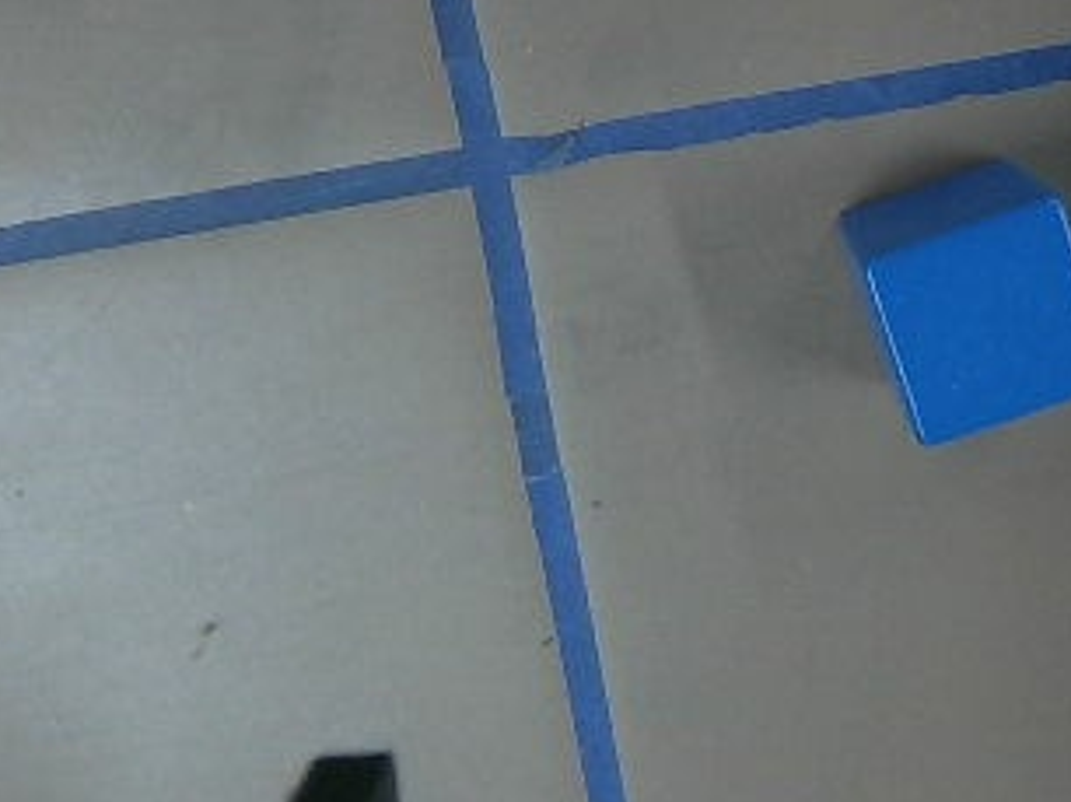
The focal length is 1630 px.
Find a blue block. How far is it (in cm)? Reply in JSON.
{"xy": [985, 316], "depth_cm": 37.6}
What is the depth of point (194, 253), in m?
0.407
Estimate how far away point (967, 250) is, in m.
0.373
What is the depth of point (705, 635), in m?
0.440
